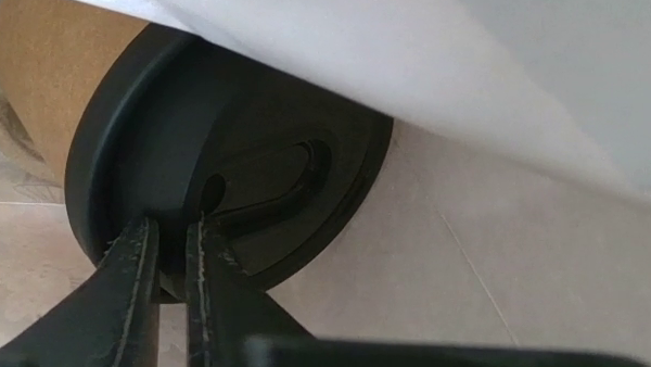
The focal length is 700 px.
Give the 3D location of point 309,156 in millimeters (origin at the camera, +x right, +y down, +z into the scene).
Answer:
(-4, -6, 172)

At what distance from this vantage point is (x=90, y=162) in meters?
0.13

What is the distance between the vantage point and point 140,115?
5.21 inches

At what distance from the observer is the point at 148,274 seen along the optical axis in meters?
0.10

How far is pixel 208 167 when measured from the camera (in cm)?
13.7

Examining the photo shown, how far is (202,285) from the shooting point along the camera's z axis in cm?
9.6

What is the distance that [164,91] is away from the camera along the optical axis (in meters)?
0.13

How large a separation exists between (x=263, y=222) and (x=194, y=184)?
0.146 feet

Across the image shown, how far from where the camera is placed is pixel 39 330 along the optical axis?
0.257 ft

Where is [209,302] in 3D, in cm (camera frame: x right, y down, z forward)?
(-1.5, 1.5, 9.0)

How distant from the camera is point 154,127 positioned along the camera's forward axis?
133 millimetres

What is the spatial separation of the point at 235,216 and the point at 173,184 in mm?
35

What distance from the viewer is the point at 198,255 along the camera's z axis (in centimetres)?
11.0

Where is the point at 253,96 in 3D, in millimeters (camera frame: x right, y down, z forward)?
(-14, -17, 136)
